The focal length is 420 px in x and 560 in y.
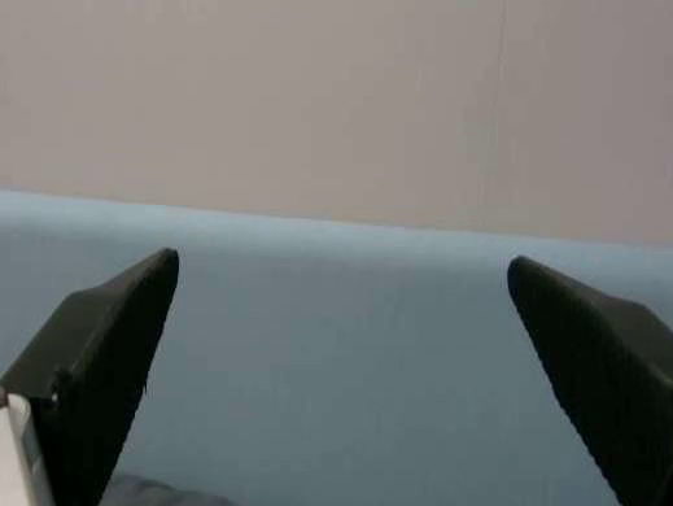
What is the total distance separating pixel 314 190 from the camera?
715 millimetres

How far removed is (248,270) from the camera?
0.663 m

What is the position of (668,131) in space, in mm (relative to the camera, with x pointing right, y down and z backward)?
(493, -135, -662)

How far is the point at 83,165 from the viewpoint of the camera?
28.96 inches

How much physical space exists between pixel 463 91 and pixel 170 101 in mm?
485

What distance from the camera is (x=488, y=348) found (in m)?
0.638

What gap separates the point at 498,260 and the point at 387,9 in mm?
332

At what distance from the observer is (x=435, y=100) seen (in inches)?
26.71

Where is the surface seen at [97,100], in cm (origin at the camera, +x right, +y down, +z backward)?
(-42.3, -20.3, -71.9)

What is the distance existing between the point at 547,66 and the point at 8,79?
0.923 meters

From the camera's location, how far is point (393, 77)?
0.678 meters

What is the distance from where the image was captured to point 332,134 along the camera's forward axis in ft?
2.295

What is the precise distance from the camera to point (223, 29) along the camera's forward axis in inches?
27.13

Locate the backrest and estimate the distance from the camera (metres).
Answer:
(341, 264), 0.644 metres

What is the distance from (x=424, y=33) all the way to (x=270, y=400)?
50.2 centimetres
